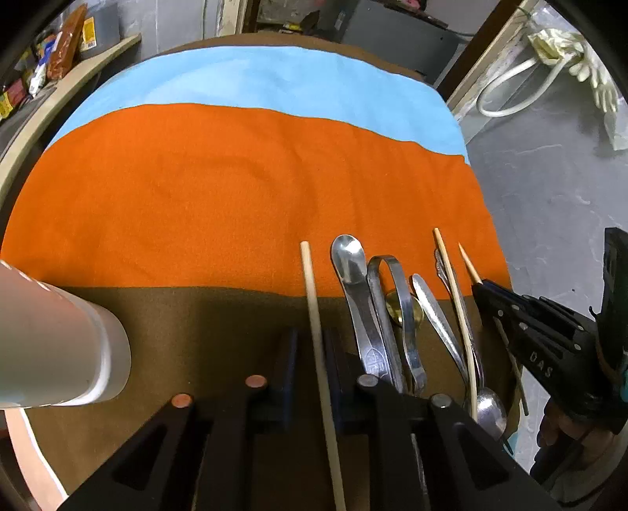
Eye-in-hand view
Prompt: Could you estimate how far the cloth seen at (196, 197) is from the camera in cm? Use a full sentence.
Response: The distance between the camera and the cloth seen at (196, 197) comes out to 13.0 cm.

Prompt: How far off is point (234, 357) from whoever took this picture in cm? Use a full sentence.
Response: Seen from the camera, point (234, 357) lies at a depth of 11.2 cm.

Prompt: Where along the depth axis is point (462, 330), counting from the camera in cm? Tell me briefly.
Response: The scene depth at point (462, 330) is 14.7 cm.

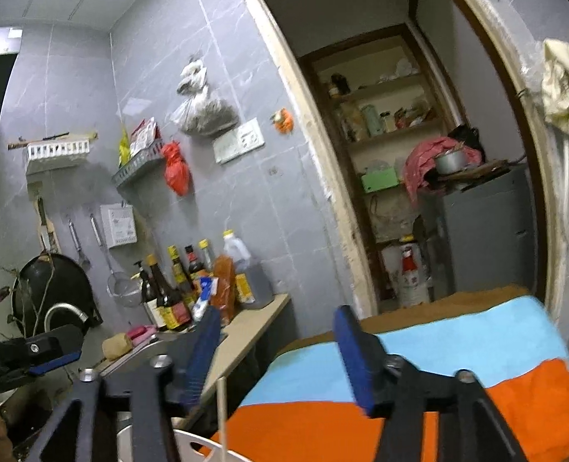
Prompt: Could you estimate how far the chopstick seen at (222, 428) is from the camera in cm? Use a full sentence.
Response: The distance between the camera and the chopstick seen at (222, 428) comes out to 15.4 cm.

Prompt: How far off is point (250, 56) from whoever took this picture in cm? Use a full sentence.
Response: Seen from the camera, point (250, 56) lies at a depth of 67.1 cm.

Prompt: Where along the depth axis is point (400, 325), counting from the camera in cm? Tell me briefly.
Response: The scene depth at point (400, 325) is 40.0 cm.

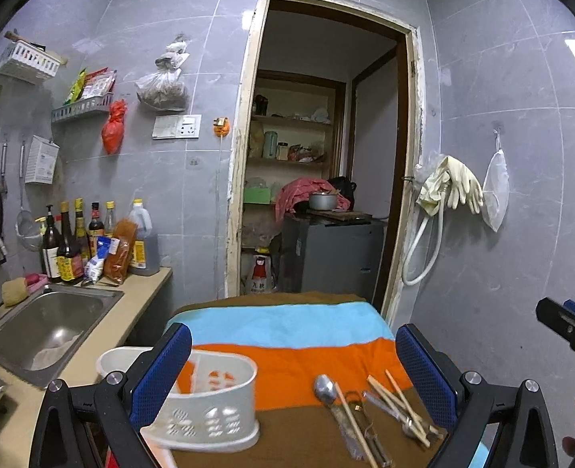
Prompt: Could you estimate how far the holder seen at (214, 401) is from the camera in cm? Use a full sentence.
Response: The distance between the camera and the holder seen at (214, 401) comes out to 19.7 cm.

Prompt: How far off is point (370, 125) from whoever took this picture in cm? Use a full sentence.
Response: Seen from the camera, point (370, 125) lies at a depth of 163.2 cm.

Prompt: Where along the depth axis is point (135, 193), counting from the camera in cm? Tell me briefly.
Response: The scene depth at point (135, 193) is 76.0 cm.

